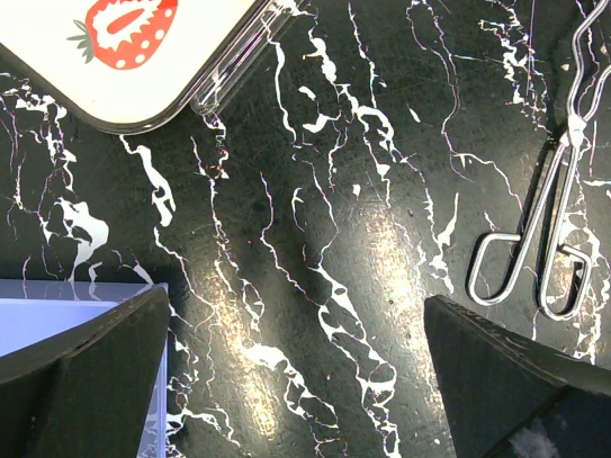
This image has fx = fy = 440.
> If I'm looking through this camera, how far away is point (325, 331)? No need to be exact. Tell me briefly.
Its depth is about 28 centimeters.
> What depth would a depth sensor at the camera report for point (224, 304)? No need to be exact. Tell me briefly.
Maybe 28 centimeters.
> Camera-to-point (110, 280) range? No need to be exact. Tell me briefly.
It's about 28 centimeters away.
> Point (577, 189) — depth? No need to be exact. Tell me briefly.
28 centimeters or so.
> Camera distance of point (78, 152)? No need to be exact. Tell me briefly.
It's 27 centimeters away.
